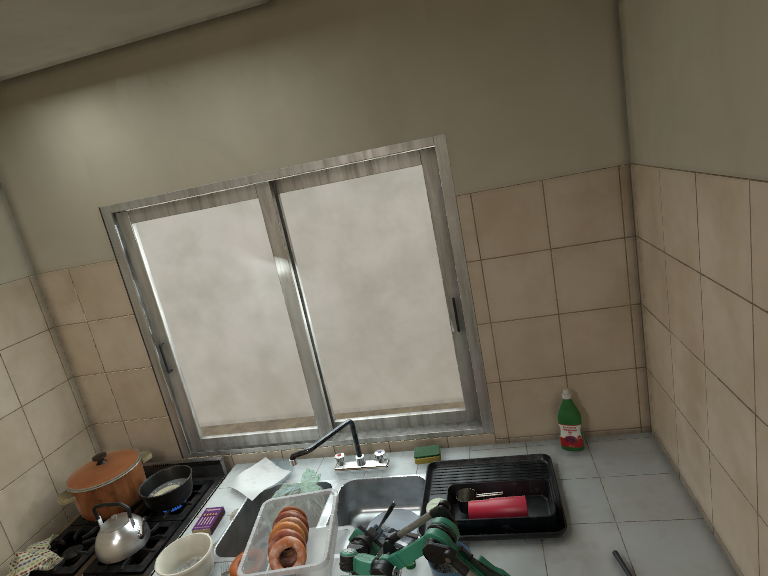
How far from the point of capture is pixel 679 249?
1.229 meters

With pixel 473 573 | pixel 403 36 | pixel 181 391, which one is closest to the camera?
pixel 473 573

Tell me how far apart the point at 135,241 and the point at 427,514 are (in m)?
1.485

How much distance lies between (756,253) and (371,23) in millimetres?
1221

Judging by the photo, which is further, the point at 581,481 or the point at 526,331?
the point at 526,331

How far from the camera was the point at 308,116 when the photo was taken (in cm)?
165.9

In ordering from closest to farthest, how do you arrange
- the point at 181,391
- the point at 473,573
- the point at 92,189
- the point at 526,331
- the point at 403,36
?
the point at 473,573
the point at 403,36
the point at 526,331
the point at 92,189
the point at 181,391

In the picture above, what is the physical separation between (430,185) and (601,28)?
0.664m

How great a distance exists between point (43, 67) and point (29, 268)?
2.501 ft

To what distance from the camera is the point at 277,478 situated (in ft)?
6.270

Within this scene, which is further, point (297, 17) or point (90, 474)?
point (90, 474)

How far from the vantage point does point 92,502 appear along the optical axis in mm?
1836

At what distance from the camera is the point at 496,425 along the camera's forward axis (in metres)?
1.841

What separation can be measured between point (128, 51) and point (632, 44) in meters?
1.577

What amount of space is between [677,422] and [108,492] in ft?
6.320

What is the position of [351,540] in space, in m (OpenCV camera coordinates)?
(-0.079, 0.618, 1.234)

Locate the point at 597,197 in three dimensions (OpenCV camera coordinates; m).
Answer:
(0.664, -0.282, 1.569)

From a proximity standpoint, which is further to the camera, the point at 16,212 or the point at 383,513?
the point at 16,212

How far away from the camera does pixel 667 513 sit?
1.385m

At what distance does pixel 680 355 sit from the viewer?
1.337 m

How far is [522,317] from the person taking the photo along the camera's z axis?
5.626 feet

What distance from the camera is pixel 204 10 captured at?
5.061 ft

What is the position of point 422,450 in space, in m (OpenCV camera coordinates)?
(0.142, 0.599, 1.859)
